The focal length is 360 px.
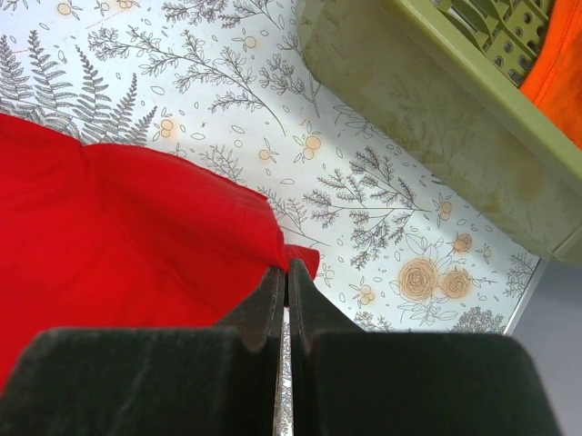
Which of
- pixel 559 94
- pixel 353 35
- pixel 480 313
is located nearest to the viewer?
pixel 353 35

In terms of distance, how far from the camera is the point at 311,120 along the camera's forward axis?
298mm

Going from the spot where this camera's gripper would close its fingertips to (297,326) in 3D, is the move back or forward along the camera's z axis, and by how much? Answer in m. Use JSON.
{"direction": "back", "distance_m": 0.067}

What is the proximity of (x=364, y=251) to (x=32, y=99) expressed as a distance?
0.283 meters

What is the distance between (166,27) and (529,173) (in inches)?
10.55

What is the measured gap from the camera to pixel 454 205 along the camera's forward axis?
330mm

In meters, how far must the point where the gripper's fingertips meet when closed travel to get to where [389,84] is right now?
0.130

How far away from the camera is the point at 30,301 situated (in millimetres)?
262

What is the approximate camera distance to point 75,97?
0.261 m

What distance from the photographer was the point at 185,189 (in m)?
0.206

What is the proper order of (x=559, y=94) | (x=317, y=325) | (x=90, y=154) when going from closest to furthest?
(x=317, y=325), (x=90, y=154), (x=559, y=94)

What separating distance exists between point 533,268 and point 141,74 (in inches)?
15.67

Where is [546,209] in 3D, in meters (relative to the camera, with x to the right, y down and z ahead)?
(0.162, -0.008, 0.224)

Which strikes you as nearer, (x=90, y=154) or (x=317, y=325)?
(x=317, y=325)

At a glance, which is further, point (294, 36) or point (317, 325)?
point (294, 36)

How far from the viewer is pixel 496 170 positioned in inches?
8.57

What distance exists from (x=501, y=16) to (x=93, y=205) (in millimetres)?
366

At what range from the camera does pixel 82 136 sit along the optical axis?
0.868 feet

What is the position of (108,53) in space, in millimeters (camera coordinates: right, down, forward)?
(-136, -126, 264)

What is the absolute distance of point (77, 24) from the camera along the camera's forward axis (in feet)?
0.847

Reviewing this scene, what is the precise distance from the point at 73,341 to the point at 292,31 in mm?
306

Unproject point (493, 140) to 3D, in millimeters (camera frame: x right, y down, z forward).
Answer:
(107, -43, 187)

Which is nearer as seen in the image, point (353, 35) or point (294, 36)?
point (353, 35)

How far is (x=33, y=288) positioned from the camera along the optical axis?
26.2cm

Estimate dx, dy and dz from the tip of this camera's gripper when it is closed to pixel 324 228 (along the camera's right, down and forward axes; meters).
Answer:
(0.030, -0.014, 0.158)

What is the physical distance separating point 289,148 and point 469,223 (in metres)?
0.185

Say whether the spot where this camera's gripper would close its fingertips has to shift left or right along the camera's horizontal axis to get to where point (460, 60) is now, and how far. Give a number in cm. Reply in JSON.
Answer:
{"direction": "right", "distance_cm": 6.7}
